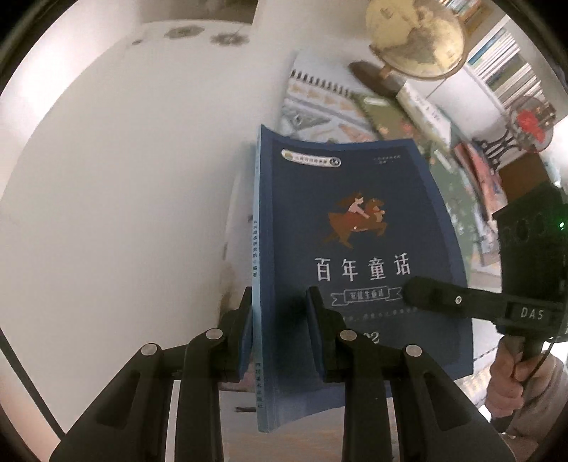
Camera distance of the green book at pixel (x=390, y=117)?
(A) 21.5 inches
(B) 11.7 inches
B
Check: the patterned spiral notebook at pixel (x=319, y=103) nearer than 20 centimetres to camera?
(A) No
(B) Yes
A
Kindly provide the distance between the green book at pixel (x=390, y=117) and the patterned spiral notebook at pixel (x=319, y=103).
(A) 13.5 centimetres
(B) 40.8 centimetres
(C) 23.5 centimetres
A
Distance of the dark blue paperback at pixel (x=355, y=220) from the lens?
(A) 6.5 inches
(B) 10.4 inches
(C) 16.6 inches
A
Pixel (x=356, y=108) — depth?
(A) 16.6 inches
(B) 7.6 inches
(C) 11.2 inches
C
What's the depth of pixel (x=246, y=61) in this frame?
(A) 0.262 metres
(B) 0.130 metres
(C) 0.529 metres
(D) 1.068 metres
A
